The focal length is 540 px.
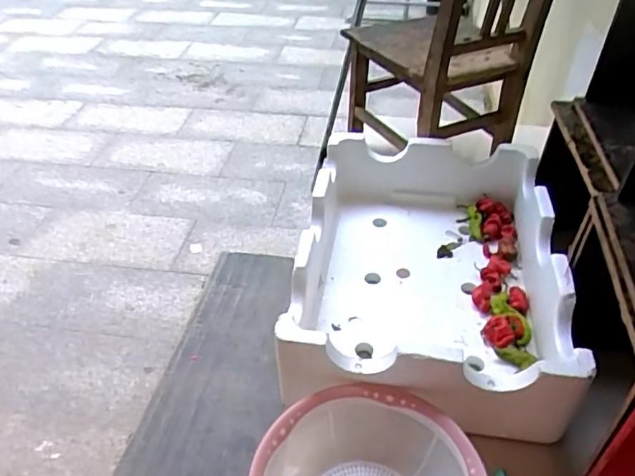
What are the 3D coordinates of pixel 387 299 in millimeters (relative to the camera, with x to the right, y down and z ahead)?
(131, 115, 1017)

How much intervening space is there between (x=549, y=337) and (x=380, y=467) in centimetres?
32.6

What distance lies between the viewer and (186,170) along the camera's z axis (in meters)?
2.442

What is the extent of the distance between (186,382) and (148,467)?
255mm

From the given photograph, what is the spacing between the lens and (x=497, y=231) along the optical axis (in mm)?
1137

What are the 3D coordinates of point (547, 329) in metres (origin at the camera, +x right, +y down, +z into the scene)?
(0.358, 0.142, 0.843)

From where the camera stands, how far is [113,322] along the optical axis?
1699 mm

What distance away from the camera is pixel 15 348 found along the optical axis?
1.597 metres

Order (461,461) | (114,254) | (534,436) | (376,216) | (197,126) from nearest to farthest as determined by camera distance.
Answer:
(461,461)
(534,436)
(376,216)
(114,254)
(197,126)

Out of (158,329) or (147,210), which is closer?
(158,329)

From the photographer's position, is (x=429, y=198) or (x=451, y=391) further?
(x=429, y=198)

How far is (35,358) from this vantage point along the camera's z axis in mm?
1574

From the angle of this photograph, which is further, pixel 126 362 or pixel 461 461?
pixel 126 362

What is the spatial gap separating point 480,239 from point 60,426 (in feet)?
3.818

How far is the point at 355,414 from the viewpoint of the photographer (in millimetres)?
771

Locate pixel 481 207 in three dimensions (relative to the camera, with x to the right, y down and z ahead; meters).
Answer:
(0.361, -0.067, 1.191)

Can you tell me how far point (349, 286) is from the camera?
3.399 ft

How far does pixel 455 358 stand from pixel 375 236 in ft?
1.583

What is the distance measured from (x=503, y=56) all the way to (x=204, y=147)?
68.95 inches

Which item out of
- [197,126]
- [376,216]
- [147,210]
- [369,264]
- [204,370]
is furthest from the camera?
[197,126]

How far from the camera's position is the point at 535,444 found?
80.5 centimetres

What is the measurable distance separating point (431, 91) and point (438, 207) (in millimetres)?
259

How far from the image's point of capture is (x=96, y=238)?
2060 millimetres
